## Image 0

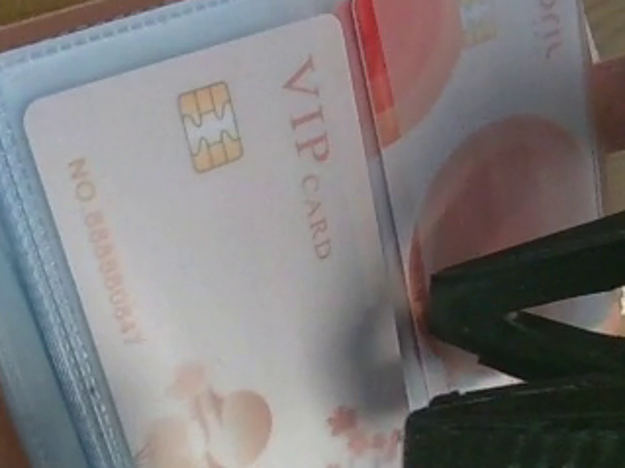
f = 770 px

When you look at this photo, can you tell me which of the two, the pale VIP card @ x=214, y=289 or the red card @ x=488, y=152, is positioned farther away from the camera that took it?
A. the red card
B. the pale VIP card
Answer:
A
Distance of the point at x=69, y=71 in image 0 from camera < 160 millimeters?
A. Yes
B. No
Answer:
A
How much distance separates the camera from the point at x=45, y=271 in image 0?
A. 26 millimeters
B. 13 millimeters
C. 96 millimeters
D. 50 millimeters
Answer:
C
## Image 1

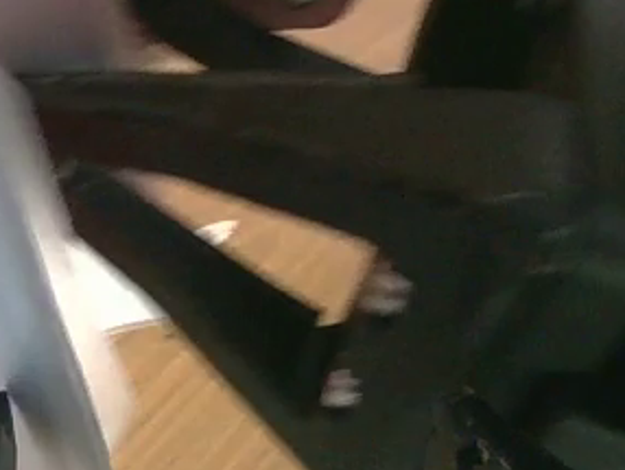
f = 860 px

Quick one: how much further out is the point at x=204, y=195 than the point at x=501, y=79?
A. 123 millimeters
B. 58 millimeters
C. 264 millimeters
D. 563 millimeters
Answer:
B
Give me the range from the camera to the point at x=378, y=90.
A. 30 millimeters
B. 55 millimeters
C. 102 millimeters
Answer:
C
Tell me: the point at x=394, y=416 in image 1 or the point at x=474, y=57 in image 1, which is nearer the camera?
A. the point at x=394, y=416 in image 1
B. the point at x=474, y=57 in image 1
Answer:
A
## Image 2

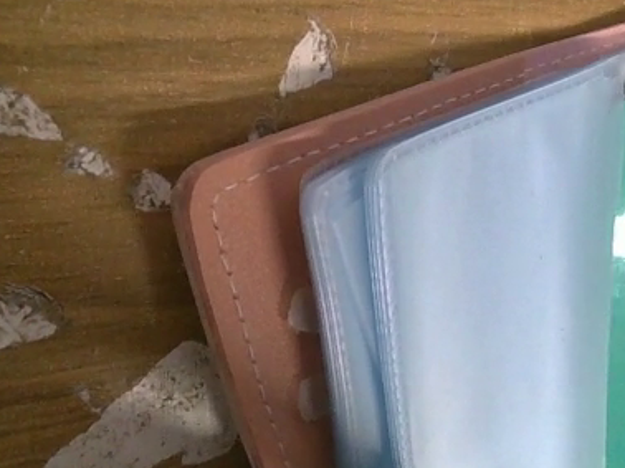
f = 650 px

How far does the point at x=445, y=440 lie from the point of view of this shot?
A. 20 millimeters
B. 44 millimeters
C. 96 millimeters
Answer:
C
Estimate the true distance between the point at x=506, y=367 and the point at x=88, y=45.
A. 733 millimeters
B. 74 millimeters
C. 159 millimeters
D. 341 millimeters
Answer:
B
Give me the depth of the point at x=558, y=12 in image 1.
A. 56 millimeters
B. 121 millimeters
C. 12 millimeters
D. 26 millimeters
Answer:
B
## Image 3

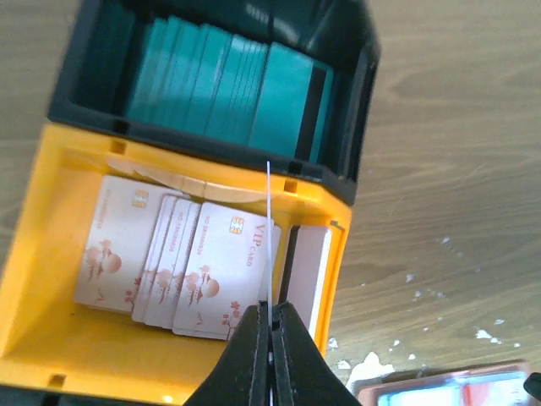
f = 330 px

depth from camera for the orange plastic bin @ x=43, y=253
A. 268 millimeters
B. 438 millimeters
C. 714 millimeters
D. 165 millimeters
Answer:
D
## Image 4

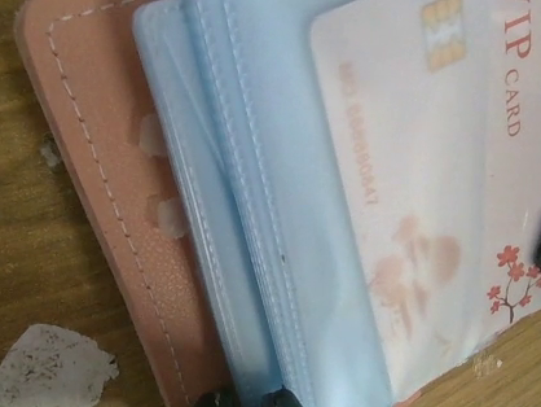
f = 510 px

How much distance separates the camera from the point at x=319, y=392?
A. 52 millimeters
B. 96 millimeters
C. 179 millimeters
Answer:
B
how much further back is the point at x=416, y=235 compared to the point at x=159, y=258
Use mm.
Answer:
22 millimeters
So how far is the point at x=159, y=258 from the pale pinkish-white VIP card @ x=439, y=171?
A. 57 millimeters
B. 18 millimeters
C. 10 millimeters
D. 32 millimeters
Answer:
A
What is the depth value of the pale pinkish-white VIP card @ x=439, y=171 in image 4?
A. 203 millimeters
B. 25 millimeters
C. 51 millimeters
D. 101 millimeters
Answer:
D
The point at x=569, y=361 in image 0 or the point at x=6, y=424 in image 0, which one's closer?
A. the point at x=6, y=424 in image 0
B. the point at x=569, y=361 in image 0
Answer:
A
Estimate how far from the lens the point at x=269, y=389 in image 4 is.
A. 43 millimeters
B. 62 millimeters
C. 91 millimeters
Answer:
C
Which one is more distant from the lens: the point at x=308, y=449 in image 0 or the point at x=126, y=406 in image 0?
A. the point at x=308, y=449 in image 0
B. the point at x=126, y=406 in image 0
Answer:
A
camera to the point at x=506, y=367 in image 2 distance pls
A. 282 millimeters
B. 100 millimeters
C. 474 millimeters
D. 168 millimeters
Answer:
B
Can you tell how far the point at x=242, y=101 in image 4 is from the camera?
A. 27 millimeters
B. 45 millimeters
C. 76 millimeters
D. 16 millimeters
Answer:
C
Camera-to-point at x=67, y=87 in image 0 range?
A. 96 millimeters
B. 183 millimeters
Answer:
A
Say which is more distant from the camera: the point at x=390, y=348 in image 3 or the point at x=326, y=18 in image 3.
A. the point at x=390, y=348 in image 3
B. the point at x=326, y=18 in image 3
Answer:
A
